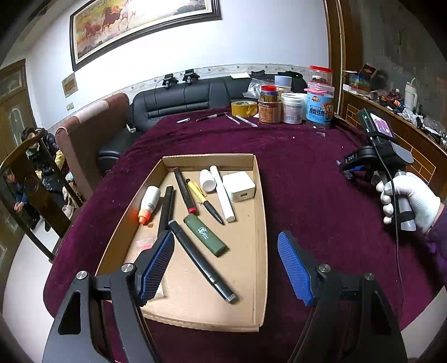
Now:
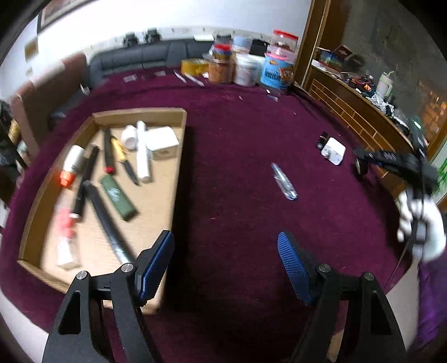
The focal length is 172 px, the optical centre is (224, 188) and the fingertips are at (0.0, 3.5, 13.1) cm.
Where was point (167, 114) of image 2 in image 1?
[237, 158]
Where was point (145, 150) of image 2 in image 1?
[225, 192]
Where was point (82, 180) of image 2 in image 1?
[161, 218]
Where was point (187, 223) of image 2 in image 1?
[274, 258]
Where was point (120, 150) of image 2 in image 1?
[198, 192]
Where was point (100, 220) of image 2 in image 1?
[190, 256]
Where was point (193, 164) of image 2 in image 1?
[268, 205]
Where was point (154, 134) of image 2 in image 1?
[231, 177]
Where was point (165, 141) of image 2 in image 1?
[243, 184]
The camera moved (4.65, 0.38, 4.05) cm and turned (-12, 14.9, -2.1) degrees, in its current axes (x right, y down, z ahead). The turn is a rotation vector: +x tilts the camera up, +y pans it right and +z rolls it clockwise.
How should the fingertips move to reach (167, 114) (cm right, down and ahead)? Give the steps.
Match in image 1: (237, 158)
Lens distortion: too large to triangulate
Depth ~ 27.2 cm
Right of the camera ~ -10.2 cm
Down from the camera ~ -13.2 cm
From the fingertips = (right, down, depth) - fingertips = (-10.2, -13.2, 27.2) - (0.0, 3.5, 13.1) = (-10.2, -16.7, 14.1) cm
Between the fingers? no
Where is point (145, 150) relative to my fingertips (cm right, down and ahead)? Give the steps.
Match in image 1: (225, 192)
Lens distortion: too large to triangulate
Depth ~ 23.1 cm
Right of the camera ~ -11.7 cm
Down from the camera ~ -5.7 cm
From the fingertips = (right, down, depth) - fingertips = (-11.7, -5.7, 23.1) - (0.0, 3.5, 13.1) = (-11.7, -9.2, 10.0) cm
Between the fingers? no
